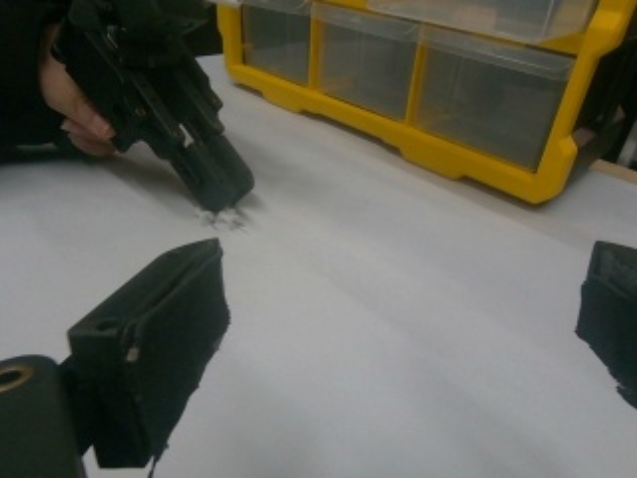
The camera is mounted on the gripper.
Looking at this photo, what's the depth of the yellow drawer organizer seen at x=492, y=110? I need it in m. roughly 0.306 meters
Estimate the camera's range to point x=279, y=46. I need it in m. roughly 0.455 meters
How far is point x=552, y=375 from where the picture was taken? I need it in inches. roughly 7.2 inches
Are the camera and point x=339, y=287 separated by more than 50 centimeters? no
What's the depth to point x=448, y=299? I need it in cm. roughly 22.3 centimeters
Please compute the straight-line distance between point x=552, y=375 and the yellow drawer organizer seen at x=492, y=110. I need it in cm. roughly 19.9 centimeters
